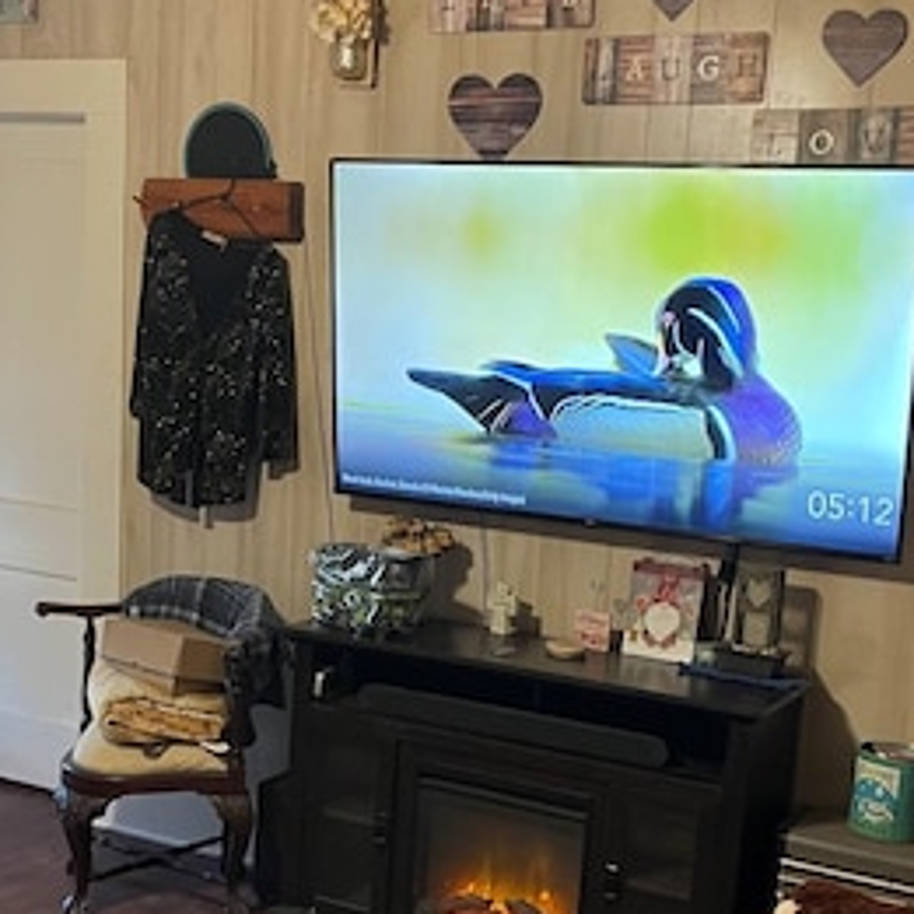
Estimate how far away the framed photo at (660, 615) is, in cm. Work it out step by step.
Edge pixels: (674, 557), (656, 660)
True size ≈ 23.6 cm
Apparent size = √((674 - 656)² + (660 - 557)²) = 105 px
Focal length ≈ 1680 px
Distance = focal length · true size / apparent size = 1680 · 23.6 / 105 = 377.6 cm
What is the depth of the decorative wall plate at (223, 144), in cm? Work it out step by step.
Edge pixels: (181, 162), (277, 162)
True size ≈ 24.5 cm
Apparent size = 277 - 181 = 96 px
Distance = focal length · true size / apparent size = 1680 · 24.5 / 96 = 428.8 cm
